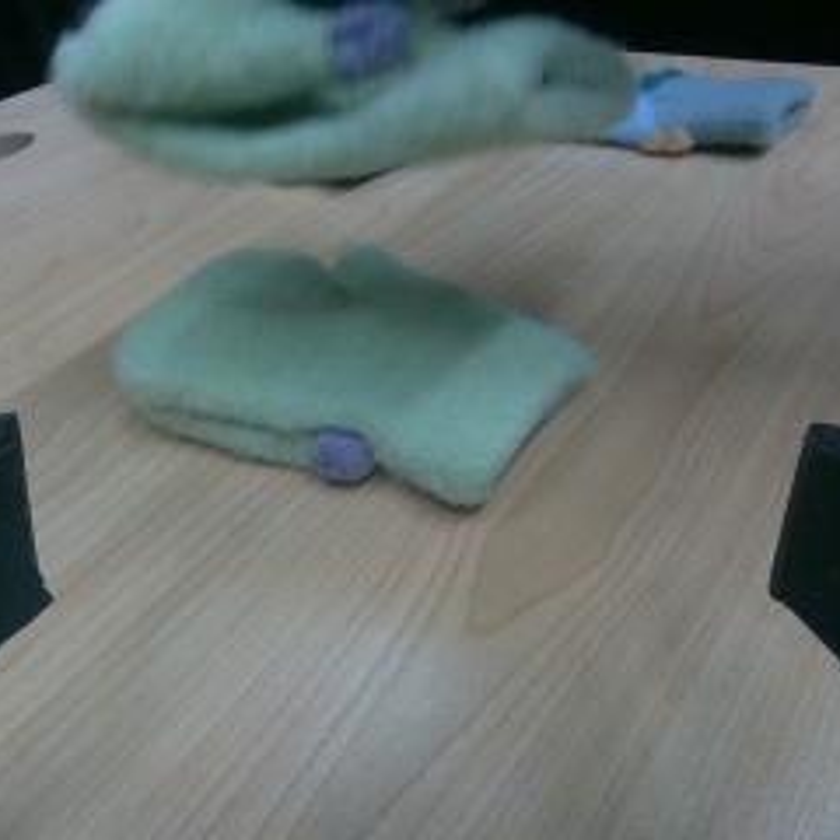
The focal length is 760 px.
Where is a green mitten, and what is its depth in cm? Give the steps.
Position in the image: (344, 369)
Endpoints: (152, 308), (543, 417)
Apparent size = sqrt((543 - 152)^2 + (417 - 308)^2) = 406 px
True size ≈ 10.8 cm
Depth = focal length * true size / apparent size = 760 * 10.8 / 406 = 20.2 cm
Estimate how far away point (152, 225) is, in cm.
31.7
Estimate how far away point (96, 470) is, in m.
0.20
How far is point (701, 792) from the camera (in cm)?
12.0
